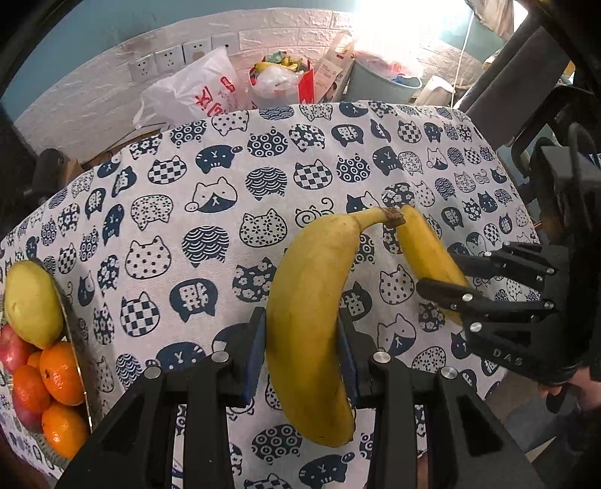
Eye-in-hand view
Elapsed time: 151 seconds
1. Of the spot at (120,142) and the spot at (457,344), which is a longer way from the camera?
the spot at (120,142)
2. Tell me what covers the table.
A white cloth with dark blue cat prints.
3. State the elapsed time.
The elapsed time is 151 seconds.
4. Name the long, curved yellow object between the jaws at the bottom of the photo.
It is a banana.
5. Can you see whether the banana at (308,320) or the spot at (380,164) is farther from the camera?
the spot at (380,164)
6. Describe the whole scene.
A black two-jawed gripper holds a yellow fruit, a banana, above a table covered with a cat-patterned cloth, while another black gripper is at the right by a second banana. A container of oranges and other fruit sits at the left. Bags and a bucket-like bin stand against a white brick-textured wall in the background.
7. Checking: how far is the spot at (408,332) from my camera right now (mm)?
190 mm
